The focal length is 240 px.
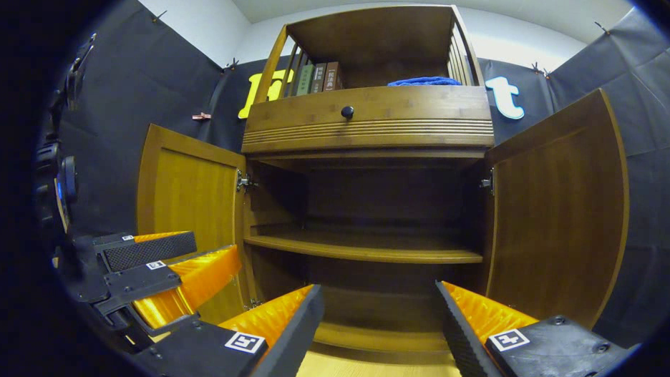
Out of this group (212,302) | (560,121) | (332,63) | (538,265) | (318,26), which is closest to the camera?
(560,121)

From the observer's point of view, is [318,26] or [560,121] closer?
[560,121]

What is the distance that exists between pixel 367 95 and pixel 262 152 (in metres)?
0.262

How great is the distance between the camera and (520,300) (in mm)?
196

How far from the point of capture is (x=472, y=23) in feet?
3.217

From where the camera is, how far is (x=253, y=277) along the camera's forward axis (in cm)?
51.6

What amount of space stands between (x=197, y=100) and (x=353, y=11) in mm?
859

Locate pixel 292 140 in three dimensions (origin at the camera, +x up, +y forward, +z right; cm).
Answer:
(11.0, 45.8, -9.0)

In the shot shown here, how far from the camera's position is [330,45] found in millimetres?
710

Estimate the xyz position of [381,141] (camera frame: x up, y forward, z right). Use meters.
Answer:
(0.097, 0.398, 0.082)

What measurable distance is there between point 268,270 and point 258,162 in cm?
32.9

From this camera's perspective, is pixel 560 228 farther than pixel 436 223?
No

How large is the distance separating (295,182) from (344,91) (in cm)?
36.3

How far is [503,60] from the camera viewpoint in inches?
33.01

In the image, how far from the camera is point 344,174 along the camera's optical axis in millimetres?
741

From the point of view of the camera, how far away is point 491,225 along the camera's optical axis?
1.041ft

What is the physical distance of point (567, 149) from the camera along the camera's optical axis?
13.7 cm

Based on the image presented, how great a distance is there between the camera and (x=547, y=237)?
0.169 m

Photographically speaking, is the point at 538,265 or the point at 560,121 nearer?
the point at 560,121

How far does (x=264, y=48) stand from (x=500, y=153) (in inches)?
66.15

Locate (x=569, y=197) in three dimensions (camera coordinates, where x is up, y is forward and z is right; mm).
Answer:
(-12, 137, 228)

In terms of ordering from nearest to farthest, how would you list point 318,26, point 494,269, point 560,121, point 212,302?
point 560,121
point 494,269
point 212,302
point 318,26

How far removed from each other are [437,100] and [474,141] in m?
0.116
